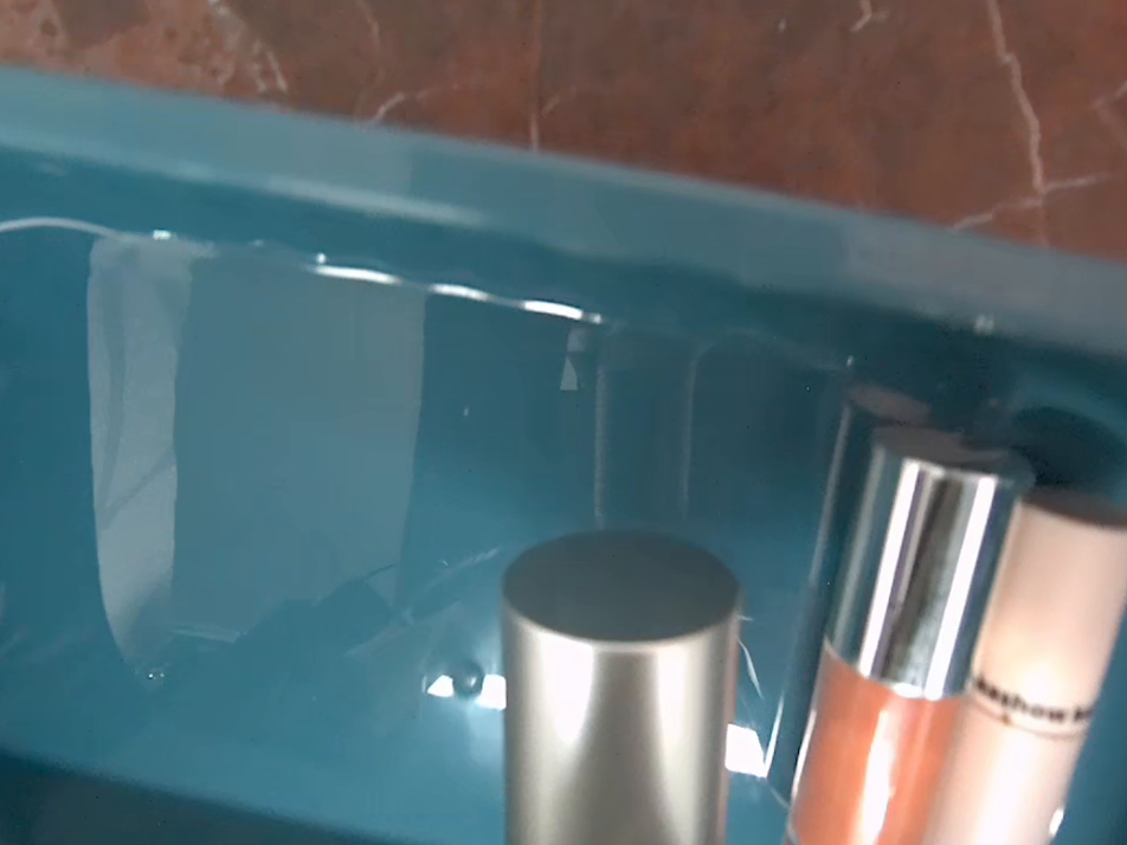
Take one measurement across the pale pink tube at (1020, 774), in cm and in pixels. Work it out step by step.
Actual size: about 1.8 cm
Edges: (950, 754), (1068, 788)
Size in pixels = sqrt((1068 - 950)^2 + (788 - 754)^2) = 123 px
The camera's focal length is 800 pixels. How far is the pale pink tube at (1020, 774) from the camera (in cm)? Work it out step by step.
Depth = focal length * actual size / size in pixels = 800 * 1.8 / 123 = 11.7 cm
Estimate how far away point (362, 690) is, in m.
0.15
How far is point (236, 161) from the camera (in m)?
0.06
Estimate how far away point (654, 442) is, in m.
0.13
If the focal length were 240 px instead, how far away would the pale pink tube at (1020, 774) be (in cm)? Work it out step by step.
Depth = focal length * actual size / size in pixels = 240 * 1.8 / 123 = 3.5 cm
